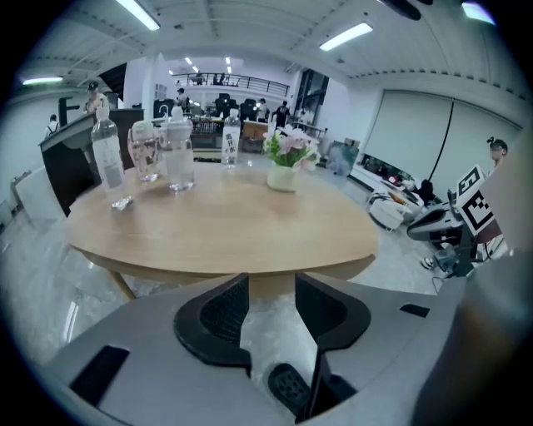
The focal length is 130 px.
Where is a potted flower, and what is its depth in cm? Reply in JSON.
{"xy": [293, 151], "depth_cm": 33.7}
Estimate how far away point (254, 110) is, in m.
2.93
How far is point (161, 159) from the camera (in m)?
0.24
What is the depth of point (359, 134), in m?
2.58
